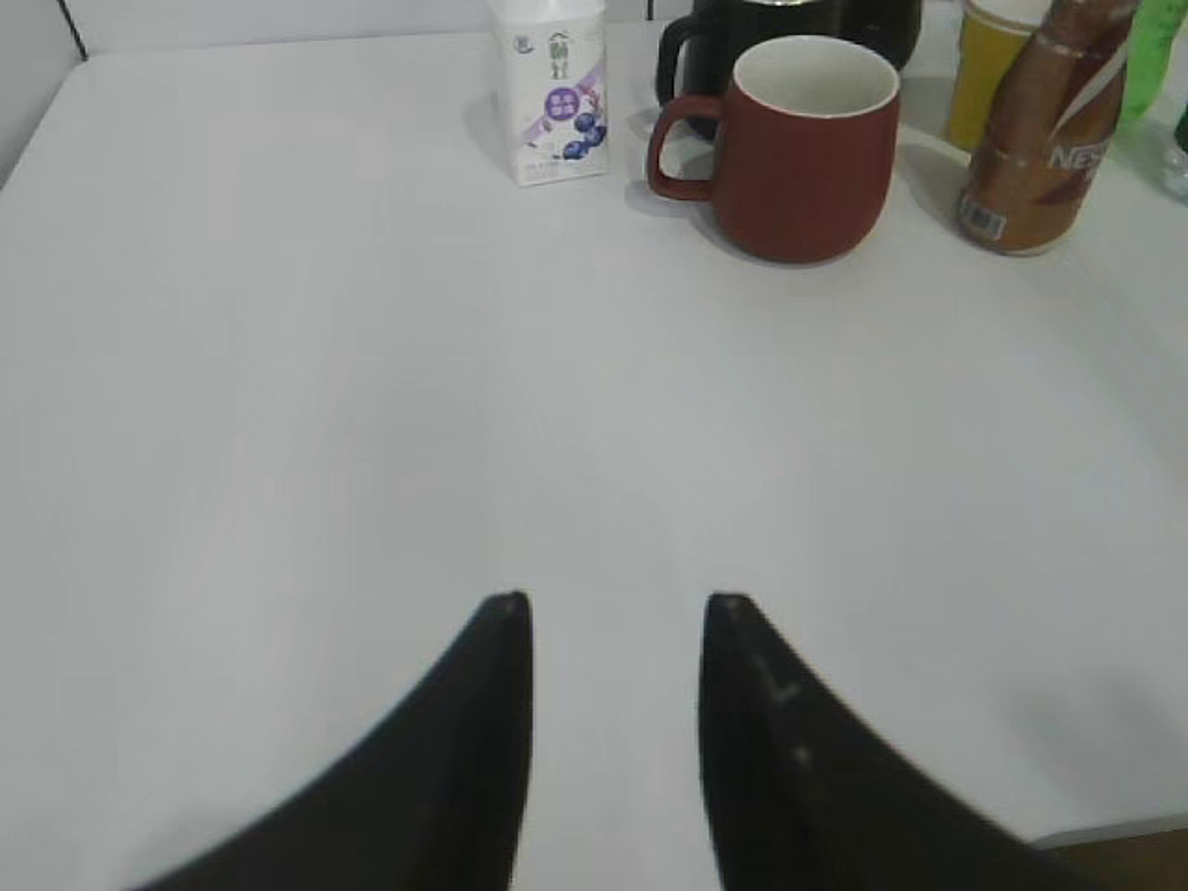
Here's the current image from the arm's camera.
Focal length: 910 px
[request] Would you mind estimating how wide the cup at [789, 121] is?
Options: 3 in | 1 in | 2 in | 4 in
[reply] 4 in
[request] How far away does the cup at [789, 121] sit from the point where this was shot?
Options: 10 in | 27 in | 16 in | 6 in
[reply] 16 in
